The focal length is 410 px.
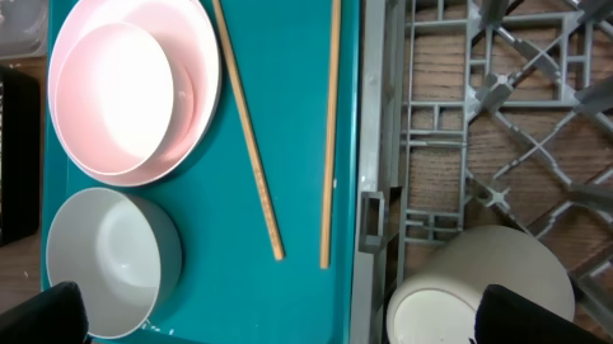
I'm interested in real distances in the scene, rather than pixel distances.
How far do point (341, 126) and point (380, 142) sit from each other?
102 millimetres

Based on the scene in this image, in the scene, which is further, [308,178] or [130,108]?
[130,108]

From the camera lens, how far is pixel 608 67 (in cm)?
25.1

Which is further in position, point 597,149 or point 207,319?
point 207,319

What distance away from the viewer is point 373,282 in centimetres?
20.2

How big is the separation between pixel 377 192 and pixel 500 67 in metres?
0.135

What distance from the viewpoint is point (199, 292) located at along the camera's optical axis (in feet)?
1.133

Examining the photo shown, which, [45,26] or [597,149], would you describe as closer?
[597,149]

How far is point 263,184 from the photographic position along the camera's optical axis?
318mm

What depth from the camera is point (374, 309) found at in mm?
208

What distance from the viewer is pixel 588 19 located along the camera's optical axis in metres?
0.238

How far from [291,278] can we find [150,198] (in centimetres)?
14.5

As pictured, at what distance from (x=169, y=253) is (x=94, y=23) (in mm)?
222

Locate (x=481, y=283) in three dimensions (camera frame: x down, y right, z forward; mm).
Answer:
(48, 75, 186)

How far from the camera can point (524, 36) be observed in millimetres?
262

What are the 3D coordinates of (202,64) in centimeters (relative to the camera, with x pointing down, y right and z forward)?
(-8.7, -8.4, 32.5)

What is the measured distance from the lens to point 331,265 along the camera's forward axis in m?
0.307

